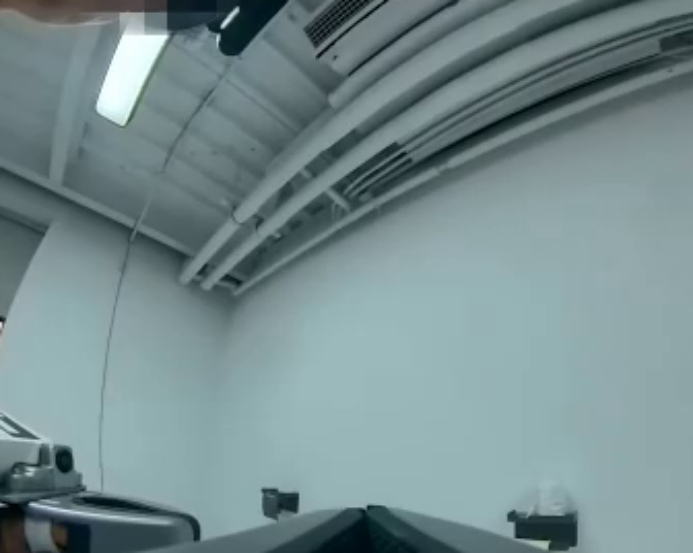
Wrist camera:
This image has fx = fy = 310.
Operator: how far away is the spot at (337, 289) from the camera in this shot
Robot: 1.97 m.
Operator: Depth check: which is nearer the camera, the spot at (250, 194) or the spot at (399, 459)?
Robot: The spot at (399, 459).
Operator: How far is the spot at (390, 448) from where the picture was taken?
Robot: 1.13 m.
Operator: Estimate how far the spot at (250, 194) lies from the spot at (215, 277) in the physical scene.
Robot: 1.07 m.
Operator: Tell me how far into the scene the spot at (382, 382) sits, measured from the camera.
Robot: 1.35 m.
